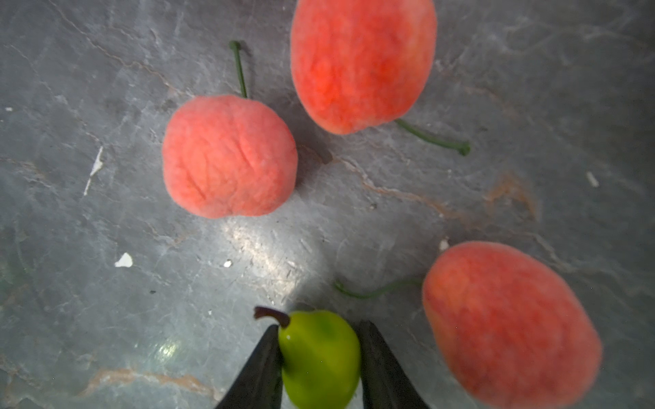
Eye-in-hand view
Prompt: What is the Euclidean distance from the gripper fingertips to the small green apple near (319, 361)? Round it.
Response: 2 cm

